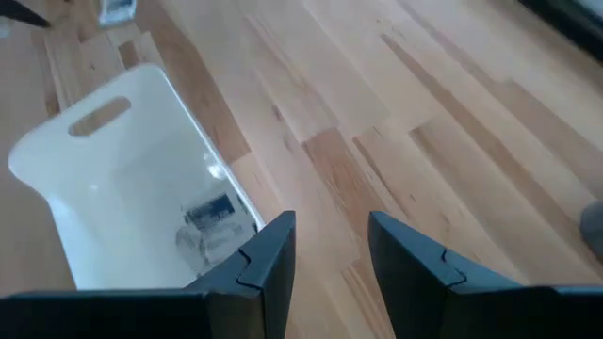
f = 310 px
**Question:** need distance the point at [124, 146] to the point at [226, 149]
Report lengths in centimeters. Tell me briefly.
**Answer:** The straight-line distance between the point at [124, 146] and the point at [226, 149] is 9.6 cm.

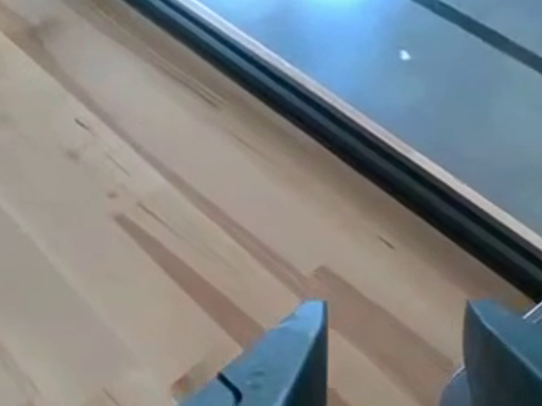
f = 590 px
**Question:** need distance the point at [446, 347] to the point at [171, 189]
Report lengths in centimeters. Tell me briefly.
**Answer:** The straight-line distance between the point at [446, 347] and the point at [171, 189] is 20.2 cm.

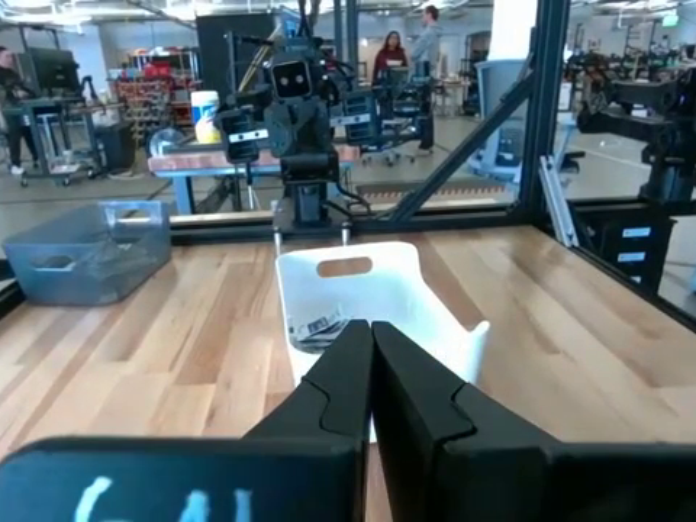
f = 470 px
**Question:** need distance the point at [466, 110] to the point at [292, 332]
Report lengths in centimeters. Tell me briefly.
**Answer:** The straight-line distance between the point at [466, 110] and the point at [292, 332] is 408.9 cm.

